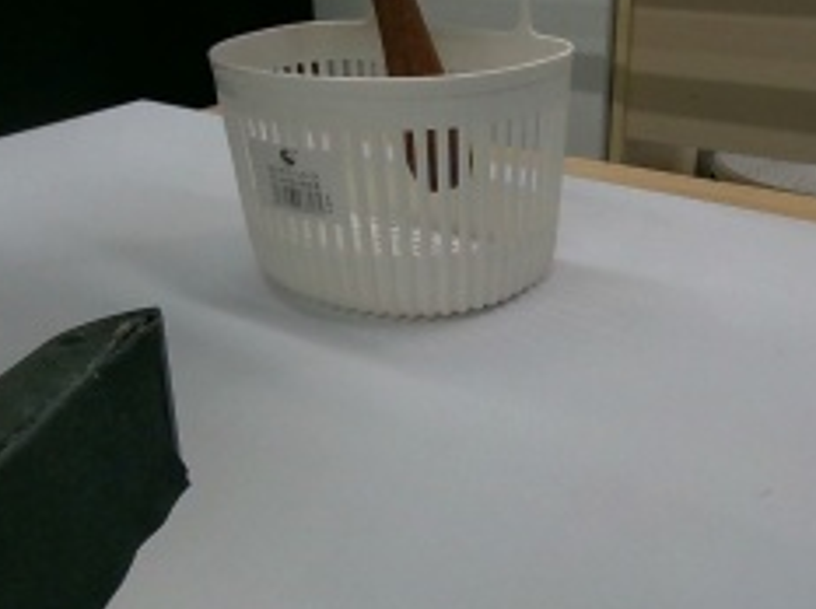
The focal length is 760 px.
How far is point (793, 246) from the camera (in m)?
0.374
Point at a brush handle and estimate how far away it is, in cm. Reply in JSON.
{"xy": [404, 15], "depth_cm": 32.4}
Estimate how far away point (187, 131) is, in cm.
59.1
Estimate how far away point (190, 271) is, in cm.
36.6
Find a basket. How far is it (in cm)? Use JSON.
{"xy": [400, 201], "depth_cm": 28.9}
